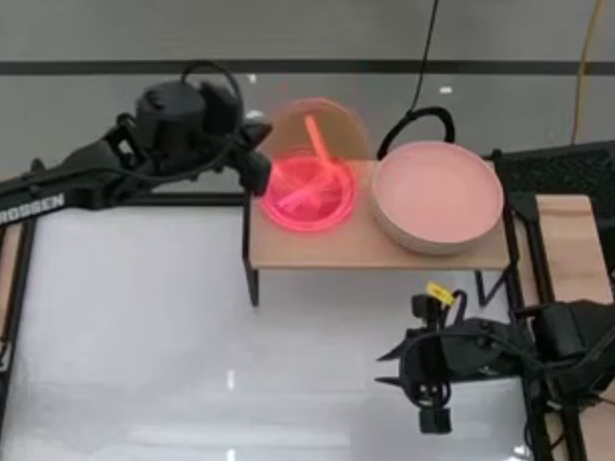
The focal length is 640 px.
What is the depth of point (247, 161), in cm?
80.6
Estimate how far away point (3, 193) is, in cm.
70.8
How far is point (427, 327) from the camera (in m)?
0.854
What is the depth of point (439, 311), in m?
0.858
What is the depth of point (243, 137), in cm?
84.1
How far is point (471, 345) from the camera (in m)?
0.710
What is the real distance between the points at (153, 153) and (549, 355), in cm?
51.2
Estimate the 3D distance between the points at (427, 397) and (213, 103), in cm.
46.4
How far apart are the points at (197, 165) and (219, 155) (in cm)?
3.5
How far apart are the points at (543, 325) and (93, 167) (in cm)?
55.3
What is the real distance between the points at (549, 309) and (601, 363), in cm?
21.8
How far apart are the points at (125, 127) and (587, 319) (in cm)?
58.0
